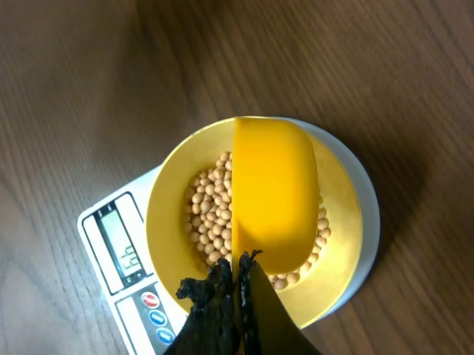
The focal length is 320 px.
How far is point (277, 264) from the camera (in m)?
0.12
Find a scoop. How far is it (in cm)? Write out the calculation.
Pixel: (274, 174)
Edge pixels: (275, 119), (275, 273)
Apparent span = 273 − 119 = 154 px
Actual span ≈ 6.0 cm
Distance from the camera = focal length × actual span / apparent span = 320 × 6.0 / 154 = 12.5 cm
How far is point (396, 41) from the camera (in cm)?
24.8
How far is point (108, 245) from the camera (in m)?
0.26
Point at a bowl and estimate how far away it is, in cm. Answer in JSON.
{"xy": [309, 297], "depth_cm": 17.8}
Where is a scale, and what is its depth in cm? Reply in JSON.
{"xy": [148, 315], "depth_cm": 24.5}
